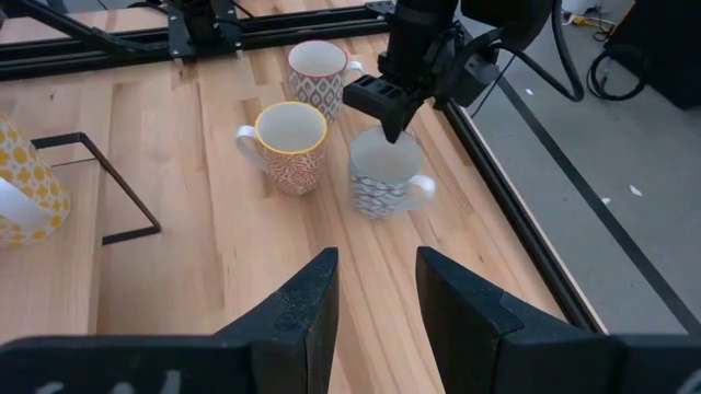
Query: If the wrist camera were aimed at the patterned mug near (386, 163), which way should it pan to aim at the thin black bent bracket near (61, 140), left or right?
Result: Left
Query: From the camera's view, which of left or right makes the statement 'the patterned mug near (386, 163) lies to the ___ of the thin black bent bracket' true?
Result: Right
Query: If a lamp at the camera lit two equally pale objects, which would get less light, the thin black bent bracket or the yellow-rimmed mug near (288, 132)?
Result: The yellow-rimmed mug
Query: If I poke the dotted mug near (23, 203) on its right side, will it slide toward the centre of the photo?
Result: No
Query: Would `dist(the dotted mug near (23, 203)) < dist(the yellow-rimmed mug near (288, 132))` evaluate to true, with dist measured from the camera?
Result: Yes
